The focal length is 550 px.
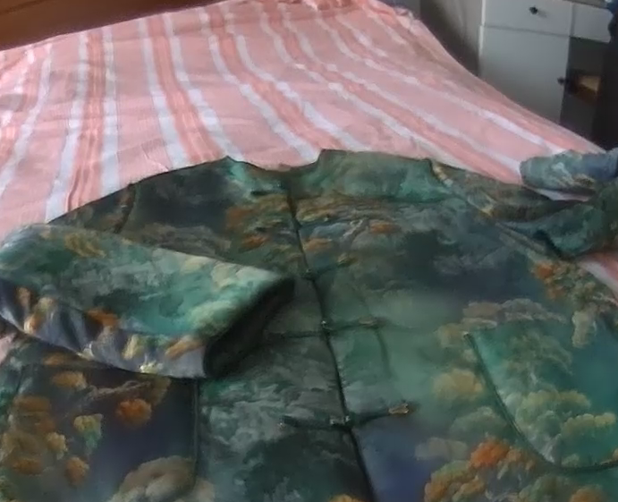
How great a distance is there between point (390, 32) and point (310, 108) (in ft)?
2.712

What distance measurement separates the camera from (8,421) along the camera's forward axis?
0.331 meters

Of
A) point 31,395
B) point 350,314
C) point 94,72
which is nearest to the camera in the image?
point 31,395

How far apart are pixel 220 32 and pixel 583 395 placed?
5.146 feet

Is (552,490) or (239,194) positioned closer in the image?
(552,490)

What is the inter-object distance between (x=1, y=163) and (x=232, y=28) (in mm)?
957

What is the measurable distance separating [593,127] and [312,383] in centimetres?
188.2

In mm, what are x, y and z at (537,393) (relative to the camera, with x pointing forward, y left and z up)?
(353, -161, -91)

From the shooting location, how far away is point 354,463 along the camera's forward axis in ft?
1.012

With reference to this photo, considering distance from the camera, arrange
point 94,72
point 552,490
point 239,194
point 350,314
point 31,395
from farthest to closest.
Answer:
point 94,72, point 239,194, point 350,314, point 31,395, point 552,490

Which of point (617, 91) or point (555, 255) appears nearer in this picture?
point (555, 255)

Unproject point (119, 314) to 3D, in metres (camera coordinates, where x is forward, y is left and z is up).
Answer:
(0.414, 0.148, -0.046)

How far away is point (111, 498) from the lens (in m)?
0.278

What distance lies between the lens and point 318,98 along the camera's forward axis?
115.0 centimetres

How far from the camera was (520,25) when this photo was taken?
182.0 centimetres

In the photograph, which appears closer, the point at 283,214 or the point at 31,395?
the point at 31,395

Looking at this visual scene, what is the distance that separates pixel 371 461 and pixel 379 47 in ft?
4.976

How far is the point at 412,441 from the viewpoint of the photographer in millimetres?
321

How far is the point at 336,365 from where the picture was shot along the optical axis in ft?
1.291

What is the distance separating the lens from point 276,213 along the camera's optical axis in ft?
2.043

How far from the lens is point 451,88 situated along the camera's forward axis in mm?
1217

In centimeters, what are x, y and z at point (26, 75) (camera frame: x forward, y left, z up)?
(146.6, 82.1, 57.6)

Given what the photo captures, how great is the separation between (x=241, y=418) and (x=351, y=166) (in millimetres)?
449
